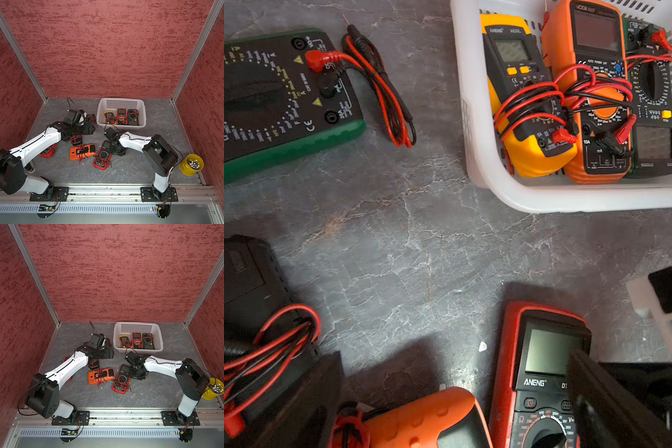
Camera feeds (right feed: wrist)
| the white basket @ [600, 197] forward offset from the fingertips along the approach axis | 8.8 centimeters. |
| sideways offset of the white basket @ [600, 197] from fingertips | Right 9.4 centimeters. |
